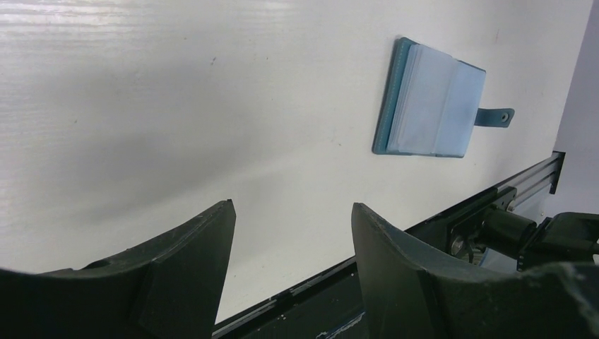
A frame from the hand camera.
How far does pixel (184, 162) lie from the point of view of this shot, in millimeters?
around 189 mm
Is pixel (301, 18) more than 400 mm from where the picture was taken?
no
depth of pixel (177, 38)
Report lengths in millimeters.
around 168 mm
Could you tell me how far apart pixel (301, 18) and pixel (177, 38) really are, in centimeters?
around 8.5 cm
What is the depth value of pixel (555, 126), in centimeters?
around 56.2 cm
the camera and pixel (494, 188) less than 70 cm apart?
yes
